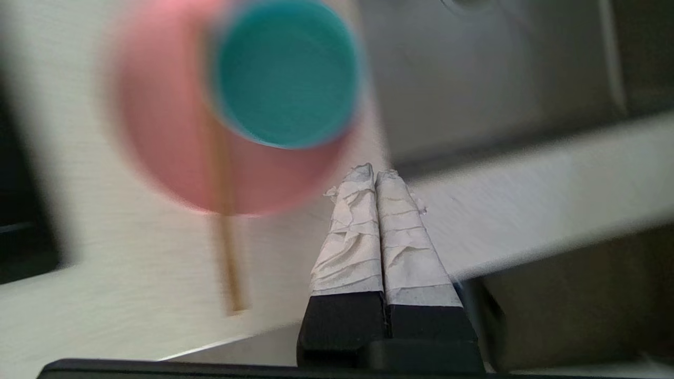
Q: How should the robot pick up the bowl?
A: Grip it gently by the rim and keep it level while lifting.
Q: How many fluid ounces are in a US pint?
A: 16 fluid ounces.
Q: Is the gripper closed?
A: Yes, its fingers are together.
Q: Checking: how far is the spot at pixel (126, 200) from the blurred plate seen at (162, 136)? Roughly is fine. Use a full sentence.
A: The 3D distance between the spot at pixel (126, 200) and the blurred plate seen at (162, 136) comes to 7 cm.
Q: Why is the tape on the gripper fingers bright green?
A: The tape on the fingers isn't green; it's whitish.
